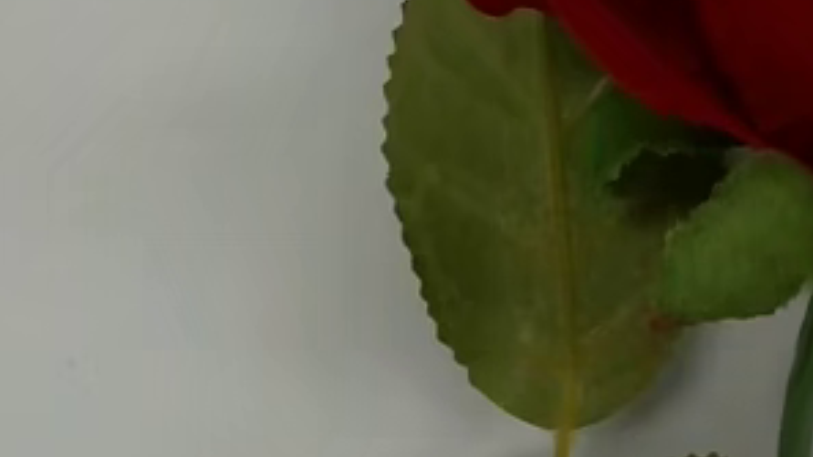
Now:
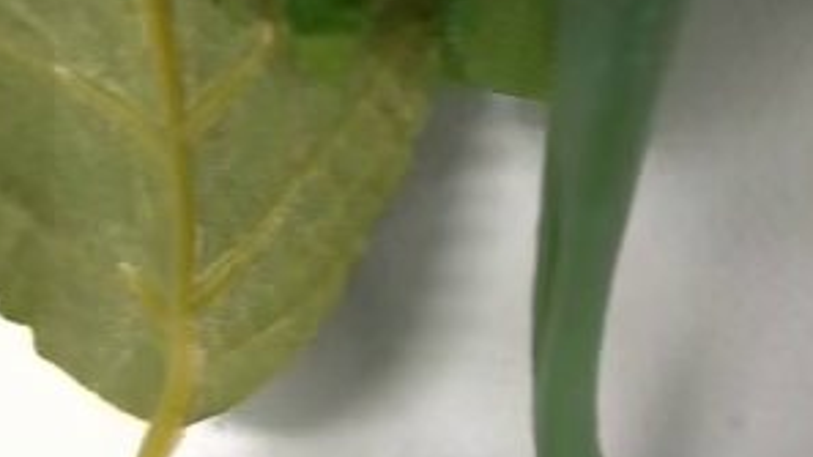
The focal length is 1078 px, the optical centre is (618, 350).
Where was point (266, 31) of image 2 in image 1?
[620, 203]
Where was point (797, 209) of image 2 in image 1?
out of view
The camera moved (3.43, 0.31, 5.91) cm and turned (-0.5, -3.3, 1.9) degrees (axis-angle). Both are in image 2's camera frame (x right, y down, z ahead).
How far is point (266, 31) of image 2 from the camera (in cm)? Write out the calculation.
Match in image 1: (620, 203)
Lens distortion: small
Without the rotation = (620, 203) rotated by (0.5, 3.3, -1.9) degrees = (677, 192)
Disparity in x = 677 - 266 = 411 px
Pixels from centre = 677 - 618 = 59 px
Depth = (focal length · move right - pixels from centre · move ahead) / disparity = (1078 · 3.43 - 59 · 5.91) / 411 = (3697.54 - 348.69) / 411 = 3348.85 / 411 = 8.1 cm
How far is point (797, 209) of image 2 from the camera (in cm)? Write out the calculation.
Match in image 1: out of view, so can't triangulate
Depth by eye ≈ 8.7 cm
